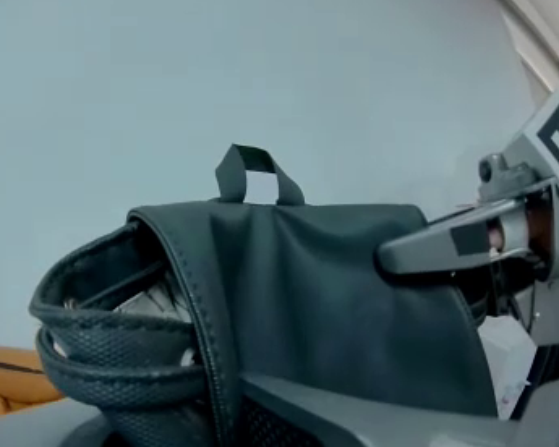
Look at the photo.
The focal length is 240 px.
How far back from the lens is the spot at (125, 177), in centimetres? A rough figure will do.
About 49 centimetres.
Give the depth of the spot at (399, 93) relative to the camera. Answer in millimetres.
About 766 millimetres.
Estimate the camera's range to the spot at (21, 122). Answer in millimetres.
About 389 millimetres.
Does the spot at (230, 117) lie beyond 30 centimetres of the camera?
Yes.
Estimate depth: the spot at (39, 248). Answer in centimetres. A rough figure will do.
About 41 centimetres.
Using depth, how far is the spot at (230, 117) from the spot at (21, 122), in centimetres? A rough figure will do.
About 55 centimetres.
